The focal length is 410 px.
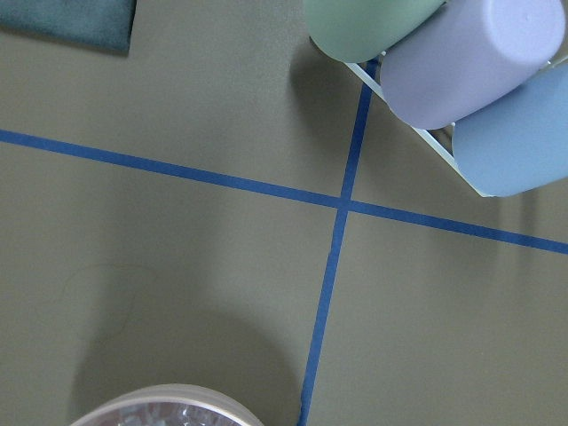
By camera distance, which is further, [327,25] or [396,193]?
[396,193]

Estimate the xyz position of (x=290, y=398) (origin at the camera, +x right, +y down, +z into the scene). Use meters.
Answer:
(0.005, 0.169, 0.371)

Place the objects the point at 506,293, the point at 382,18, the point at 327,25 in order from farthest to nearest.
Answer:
the point at 506,293 → the point at 327,25 → the point at 382,18

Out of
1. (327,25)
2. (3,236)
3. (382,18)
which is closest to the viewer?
(382,18)

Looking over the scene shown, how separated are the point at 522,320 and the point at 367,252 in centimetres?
16.1

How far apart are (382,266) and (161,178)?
214 millimetres

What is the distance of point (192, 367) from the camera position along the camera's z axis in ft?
1.20

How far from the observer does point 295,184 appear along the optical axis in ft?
1.22

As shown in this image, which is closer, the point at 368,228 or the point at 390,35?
the point at 390,35

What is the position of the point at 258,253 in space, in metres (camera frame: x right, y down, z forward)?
(-0.024, 0.037, 0.369)

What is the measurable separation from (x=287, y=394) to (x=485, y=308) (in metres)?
0.20

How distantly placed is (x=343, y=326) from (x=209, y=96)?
0.24 metres

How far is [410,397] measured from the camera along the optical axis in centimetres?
37.8

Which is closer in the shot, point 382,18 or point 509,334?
point 382,18

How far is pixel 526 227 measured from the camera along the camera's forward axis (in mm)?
385

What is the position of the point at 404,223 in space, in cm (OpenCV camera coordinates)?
(10.9, 1.1, 37.7)

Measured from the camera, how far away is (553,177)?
264 mm

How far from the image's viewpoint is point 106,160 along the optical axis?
36.0 centimetres

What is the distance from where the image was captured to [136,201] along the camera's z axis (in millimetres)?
362

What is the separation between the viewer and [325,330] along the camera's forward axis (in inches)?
14.68

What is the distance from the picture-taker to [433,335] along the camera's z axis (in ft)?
1.24

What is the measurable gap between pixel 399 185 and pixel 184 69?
0.22m

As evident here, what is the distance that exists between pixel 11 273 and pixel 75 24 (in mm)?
221
